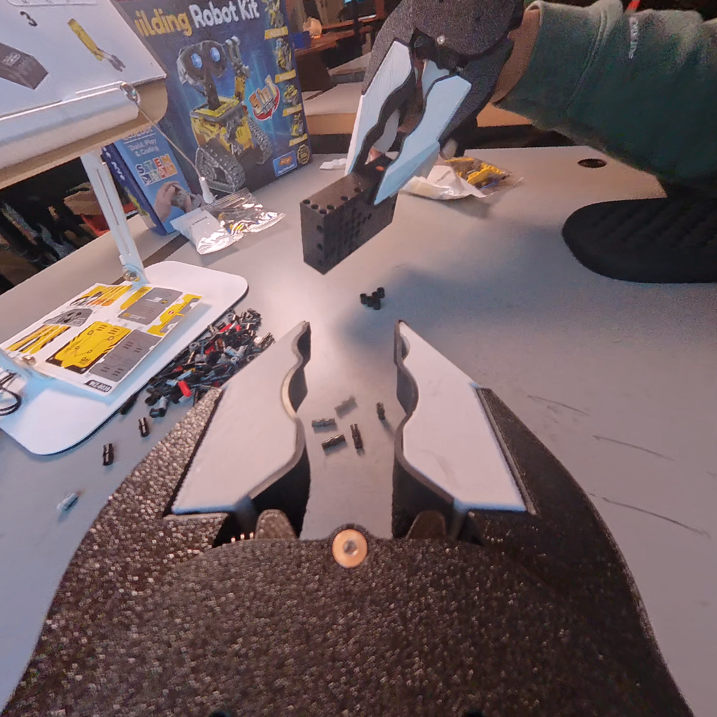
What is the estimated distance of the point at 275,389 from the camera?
0.308ft

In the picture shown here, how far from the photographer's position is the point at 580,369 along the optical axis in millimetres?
213

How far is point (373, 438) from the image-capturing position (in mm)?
198

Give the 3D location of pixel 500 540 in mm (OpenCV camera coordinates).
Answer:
(27, 35, 57)

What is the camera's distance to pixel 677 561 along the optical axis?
139mm

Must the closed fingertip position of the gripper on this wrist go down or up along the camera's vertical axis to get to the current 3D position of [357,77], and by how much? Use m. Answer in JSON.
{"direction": "up", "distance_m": 0.714}

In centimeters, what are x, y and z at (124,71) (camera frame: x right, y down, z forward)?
(-18.1, -22.2, 23.3)

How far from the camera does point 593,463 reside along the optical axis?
0.562 ft

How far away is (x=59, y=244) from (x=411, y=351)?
2560 mm

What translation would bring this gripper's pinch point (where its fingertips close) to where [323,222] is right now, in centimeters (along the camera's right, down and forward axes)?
(-2.5, -8.2, 6.1)

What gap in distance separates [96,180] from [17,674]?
13.13 inches

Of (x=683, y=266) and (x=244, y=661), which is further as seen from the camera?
(x=683, y=266)

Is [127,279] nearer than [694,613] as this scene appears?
No

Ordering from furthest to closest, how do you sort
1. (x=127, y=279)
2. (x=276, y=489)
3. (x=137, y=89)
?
(x=127, y=279)
(x=137, y=89)
(x=276, y=489)

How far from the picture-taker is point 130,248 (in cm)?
31.3

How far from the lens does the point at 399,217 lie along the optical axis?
39.9cm

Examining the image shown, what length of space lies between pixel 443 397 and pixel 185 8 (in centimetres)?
55.4

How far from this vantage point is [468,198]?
40.9cm

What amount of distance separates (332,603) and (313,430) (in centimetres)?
16.5

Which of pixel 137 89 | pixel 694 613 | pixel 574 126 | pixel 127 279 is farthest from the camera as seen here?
pixel 127 279

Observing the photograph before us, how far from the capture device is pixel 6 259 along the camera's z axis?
2.030m

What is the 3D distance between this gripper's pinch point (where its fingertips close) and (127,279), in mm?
319

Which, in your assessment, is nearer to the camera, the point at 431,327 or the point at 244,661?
the point at 244,661

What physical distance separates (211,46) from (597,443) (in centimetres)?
60.4

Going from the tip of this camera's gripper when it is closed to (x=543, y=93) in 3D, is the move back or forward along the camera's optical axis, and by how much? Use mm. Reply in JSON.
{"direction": "forward", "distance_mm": 113}

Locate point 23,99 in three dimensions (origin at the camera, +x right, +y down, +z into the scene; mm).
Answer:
(-200, -154, 180)

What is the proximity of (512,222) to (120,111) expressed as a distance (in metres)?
0.382
